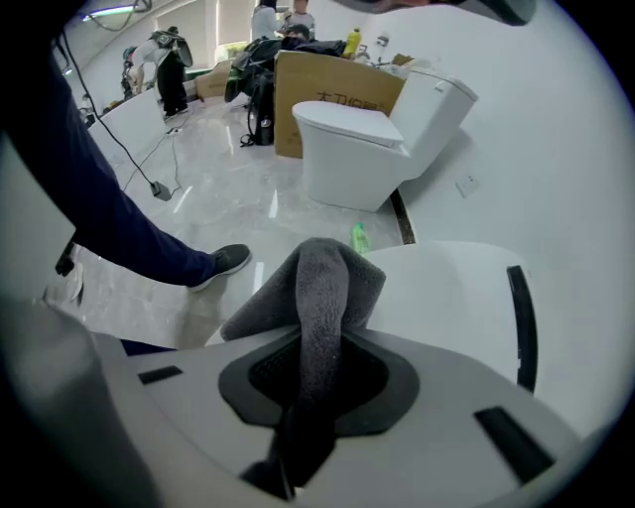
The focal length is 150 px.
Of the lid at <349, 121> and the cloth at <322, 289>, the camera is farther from the lid.
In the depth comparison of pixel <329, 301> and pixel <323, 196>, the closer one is pixel <329, 301>.
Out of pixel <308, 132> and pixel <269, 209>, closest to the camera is pixel <308, 132>.
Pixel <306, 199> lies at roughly 0.769 m from the camera.
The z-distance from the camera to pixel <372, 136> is 0.413 m.
